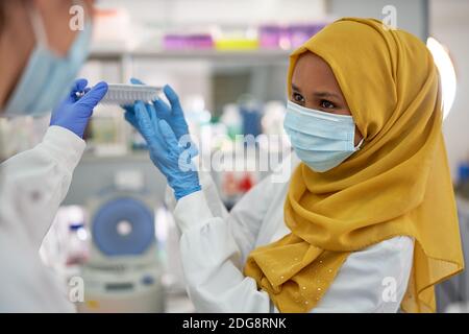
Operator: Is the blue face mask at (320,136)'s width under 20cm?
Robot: yep
